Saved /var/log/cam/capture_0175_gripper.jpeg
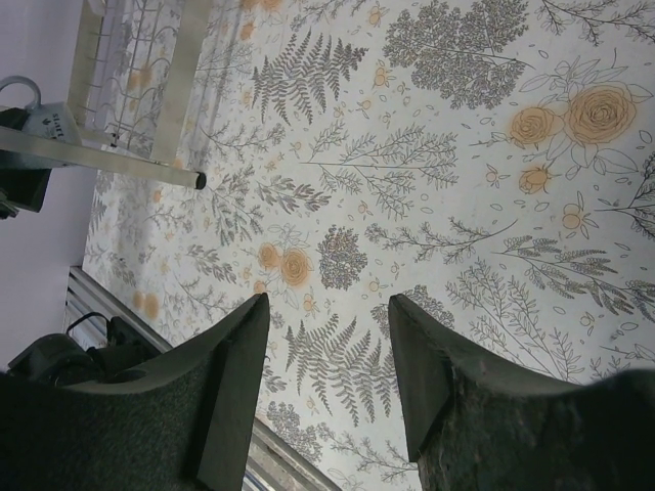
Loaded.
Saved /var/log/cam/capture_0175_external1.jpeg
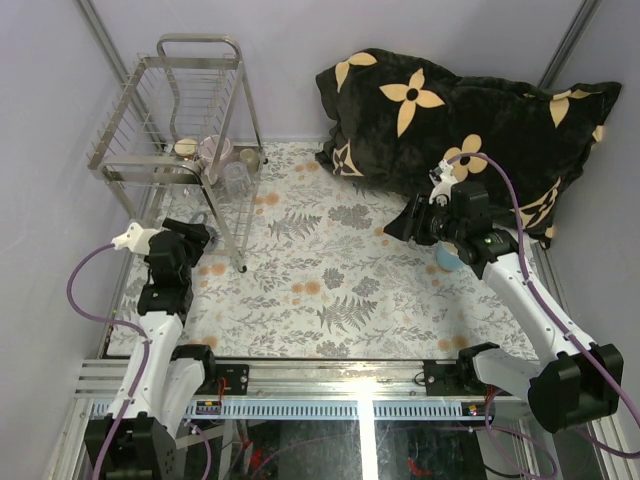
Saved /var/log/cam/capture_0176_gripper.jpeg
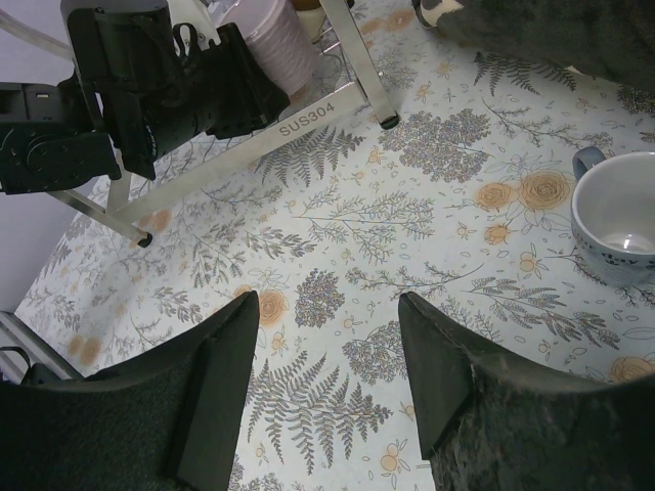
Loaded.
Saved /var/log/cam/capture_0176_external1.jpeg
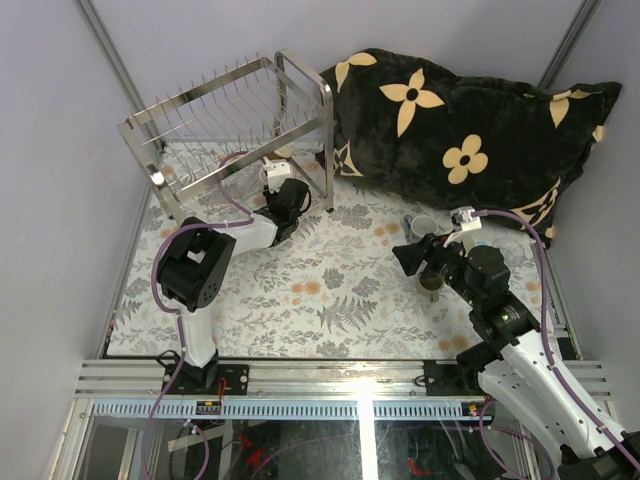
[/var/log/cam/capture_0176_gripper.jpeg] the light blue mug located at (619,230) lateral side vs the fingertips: Right.
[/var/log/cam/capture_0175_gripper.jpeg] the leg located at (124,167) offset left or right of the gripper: 22.8 cm to the left.
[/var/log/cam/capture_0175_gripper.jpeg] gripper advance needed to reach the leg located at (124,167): 26.9 cm.
